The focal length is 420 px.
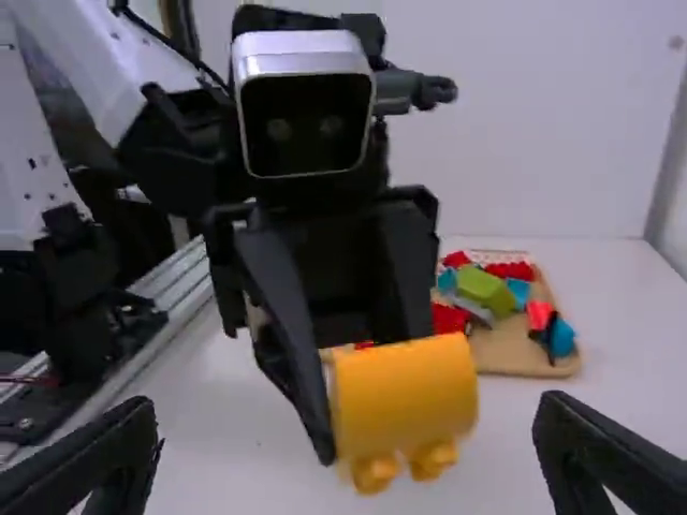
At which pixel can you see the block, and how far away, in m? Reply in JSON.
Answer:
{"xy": [402, 391], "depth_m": 0.117}

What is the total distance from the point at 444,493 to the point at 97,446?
0.332m

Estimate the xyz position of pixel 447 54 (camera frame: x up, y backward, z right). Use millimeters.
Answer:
(334, -669, 163)

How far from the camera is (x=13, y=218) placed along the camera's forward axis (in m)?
0.337

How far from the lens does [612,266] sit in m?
0.649

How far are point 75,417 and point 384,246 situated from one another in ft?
1.273

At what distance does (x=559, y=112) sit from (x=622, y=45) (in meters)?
0.116

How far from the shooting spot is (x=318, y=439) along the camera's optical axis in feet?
0.407

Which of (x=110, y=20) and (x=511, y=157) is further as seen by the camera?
(x=511, y=157)

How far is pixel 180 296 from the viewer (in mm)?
602

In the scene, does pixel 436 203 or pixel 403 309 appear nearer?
pixel 403 309

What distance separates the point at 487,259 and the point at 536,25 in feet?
1.176

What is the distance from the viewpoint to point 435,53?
67.2 cm

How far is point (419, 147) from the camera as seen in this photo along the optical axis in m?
0.744

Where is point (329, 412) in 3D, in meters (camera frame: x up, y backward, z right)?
(-0.045, -0.125, -0.005)

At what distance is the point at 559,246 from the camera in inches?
28.68

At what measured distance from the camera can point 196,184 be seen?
24.5 cm

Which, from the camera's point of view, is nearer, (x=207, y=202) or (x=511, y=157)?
(x=207, y=202)
